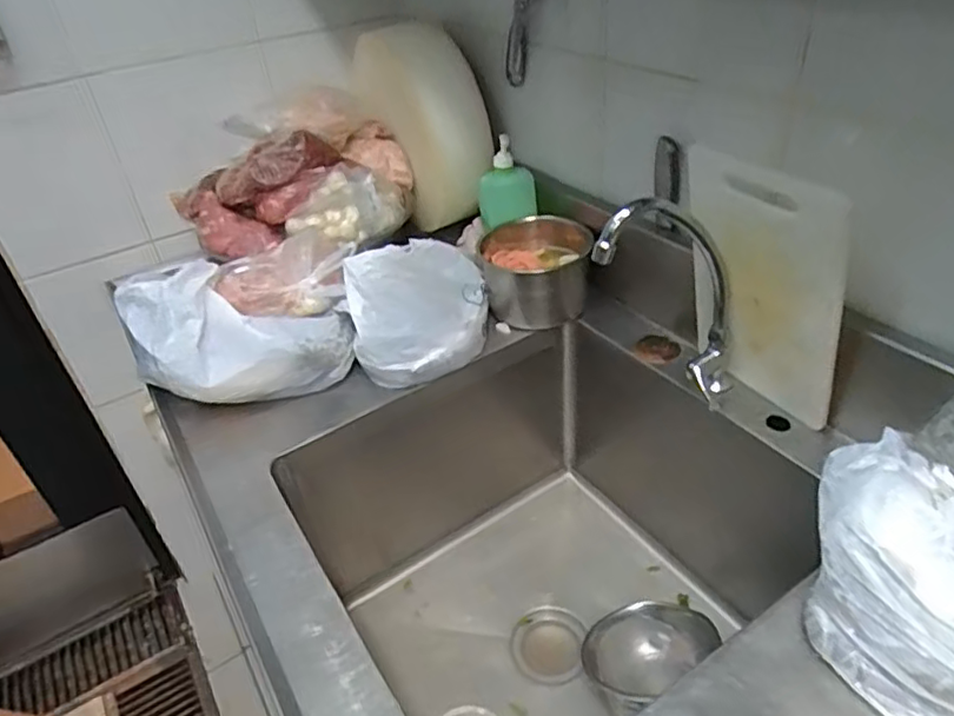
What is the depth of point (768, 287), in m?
0.757
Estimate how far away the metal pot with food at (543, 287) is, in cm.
106.1
